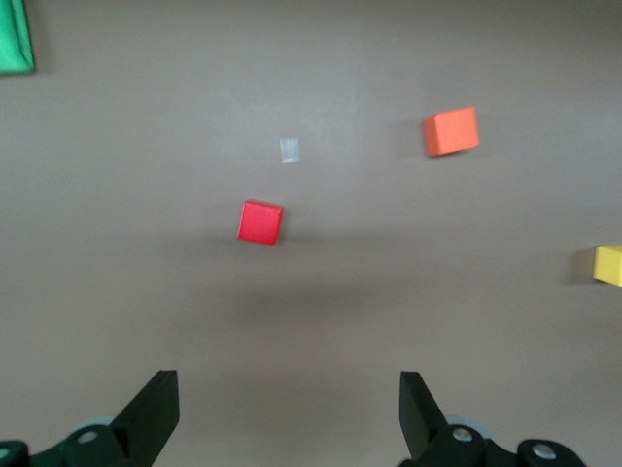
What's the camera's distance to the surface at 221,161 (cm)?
50.9 cm
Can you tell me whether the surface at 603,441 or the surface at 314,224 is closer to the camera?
the surface at 314,224
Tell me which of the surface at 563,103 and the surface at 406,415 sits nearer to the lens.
the surface at 406,415
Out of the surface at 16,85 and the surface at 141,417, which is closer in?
the surface at 141,417
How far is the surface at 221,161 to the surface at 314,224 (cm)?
15.3 cm
